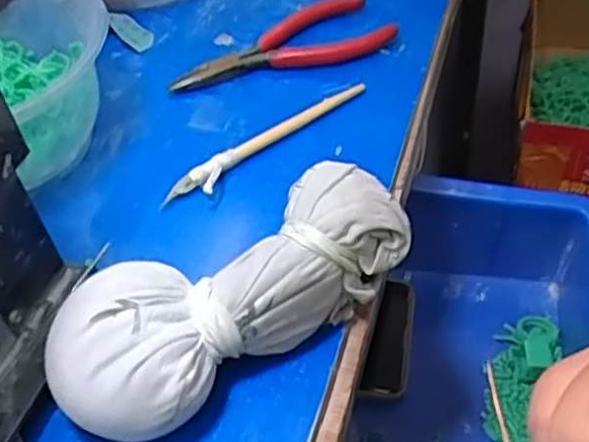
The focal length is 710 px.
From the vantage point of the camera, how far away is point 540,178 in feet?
2.187

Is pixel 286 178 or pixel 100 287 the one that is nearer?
pixel 100 287

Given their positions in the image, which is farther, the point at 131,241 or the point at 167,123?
the point at 167,123

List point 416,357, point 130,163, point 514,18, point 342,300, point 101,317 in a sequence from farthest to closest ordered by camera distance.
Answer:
point 514,18, point 416,357, point 130,163, point 342,300, point 101,317

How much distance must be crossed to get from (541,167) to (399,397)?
13.61 inches

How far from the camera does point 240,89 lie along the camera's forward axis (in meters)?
0.384

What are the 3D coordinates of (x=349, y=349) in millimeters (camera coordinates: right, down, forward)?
(21, 50, 275)

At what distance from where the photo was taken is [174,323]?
0.246m

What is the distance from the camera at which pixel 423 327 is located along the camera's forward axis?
0.435 meters

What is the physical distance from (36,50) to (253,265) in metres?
0.211

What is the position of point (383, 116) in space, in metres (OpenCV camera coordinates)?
(0.045, -0.052, 0.356)

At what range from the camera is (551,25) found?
0.817 m

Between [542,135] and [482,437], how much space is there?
1.097 feet

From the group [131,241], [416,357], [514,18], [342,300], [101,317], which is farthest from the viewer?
[514,18]

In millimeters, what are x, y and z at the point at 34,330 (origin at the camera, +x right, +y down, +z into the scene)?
(-96, 41, 273)

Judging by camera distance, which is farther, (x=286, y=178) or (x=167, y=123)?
(x=167, y=123)

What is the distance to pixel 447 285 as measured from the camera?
17.88 inches

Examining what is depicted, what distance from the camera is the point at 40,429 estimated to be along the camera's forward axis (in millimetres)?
259

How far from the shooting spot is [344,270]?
26.3cm

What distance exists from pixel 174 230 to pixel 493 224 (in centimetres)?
20.0

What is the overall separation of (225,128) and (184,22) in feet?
0.340

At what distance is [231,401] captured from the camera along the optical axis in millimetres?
259

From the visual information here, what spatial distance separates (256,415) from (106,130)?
0.182m
